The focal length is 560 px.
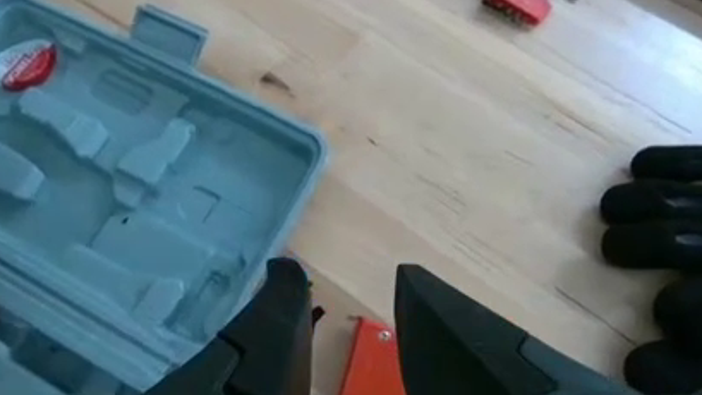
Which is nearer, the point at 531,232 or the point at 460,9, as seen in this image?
the point at 531,232

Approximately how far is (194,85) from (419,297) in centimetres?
23.0

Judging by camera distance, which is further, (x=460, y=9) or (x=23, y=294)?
(x=460, y=9)

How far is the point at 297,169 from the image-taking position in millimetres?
281

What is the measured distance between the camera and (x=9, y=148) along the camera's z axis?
269 millimetres

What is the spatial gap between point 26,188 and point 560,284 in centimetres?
26.2

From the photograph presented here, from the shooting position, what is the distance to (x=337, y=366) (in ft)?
0.824

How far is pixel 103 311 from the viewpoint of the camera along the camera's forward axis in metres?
0.229

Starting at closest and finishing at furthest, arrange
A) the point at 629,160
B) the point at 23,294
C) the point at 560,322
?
the point at 23,294 → the point at 560,322 → the point at 629,160

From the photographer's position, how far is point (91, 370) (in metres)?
0.228

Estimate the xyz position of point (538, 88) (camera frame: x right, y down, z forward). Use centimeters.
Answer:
(10.3, -6.1, 31.8)

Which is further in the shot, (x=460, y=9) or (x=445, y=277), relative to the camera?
(x=460, y=9)

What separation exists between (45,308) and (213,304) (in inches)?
2.82

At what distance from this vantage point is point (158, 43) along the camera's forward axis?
285 millimetres

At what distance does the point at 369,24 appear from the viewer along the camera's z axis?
32.6cm

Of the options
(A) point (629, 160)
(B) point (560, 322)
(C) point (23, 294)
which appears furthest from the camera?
(A) point (629, 160)

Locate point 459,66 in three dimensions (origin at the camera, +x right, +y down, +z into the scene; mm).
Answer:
(60, -74, 320)

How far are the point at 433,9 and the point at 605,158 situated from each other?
0.420ft

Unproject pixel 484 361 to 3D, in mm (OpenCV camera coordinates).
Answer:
(16, 20, 69)

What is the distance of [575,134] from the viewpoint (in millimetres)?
309

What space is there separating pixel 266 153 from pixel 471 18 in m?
0.150

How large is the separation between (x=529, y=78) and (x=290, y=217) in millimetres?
160

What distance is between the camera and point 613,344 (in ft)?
0.873
